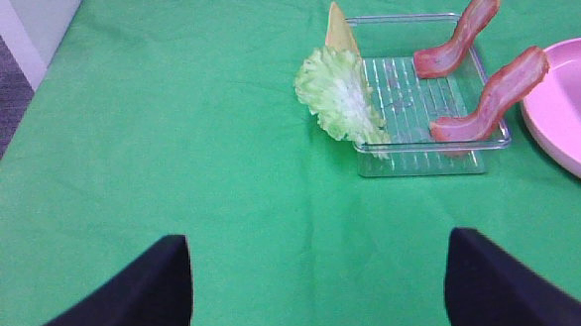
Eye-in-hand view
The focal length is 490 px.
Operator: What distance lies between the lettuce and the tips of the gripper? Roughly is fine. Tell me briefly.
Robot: 33 centimeters, roughly.
